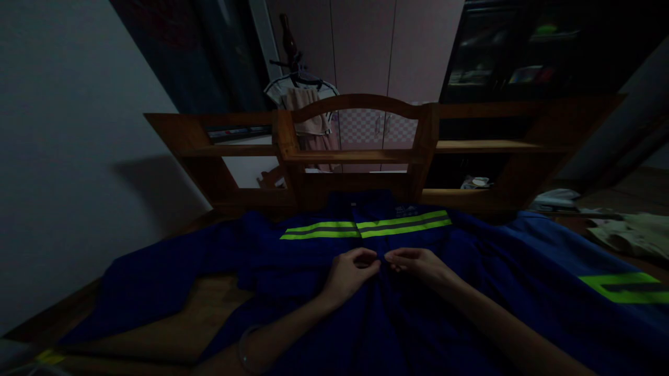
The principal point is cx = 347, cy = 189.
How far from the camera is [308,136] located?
130.0 cm

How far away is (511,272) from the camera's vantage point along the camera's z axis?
0.948 ft

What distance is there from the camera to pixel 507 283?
0.899 ft

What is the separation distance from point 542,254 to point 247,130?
144.6 centimetres

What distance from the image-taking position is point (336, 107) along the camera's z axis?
16.69 inches

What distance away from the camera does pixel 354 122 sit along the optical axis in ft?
4.753

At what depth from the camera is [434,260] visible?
0.941ft

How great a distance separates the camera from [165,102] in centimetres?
53.8

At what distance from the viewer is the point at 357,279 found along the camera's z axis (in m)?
0.269

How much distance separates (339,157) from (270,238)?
33.4cm

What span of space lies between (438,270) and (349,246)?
7.54 inches

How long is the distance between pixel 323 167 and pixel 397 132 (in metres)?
0.796

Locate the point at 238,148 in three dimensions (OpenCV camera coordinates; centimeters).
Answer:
(-33.2, -16.5, 49.5)

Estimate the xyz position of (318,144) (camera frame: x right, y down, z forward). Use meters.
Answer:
(-0.239, -0.493, 1.365)

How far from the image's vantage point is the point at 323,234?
415 millimetres

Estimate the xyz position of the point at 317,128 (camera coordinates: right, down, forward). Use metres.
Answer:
(-0.227, -0.609, 1.232)

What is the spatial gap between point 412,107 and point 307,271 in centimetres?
54.8
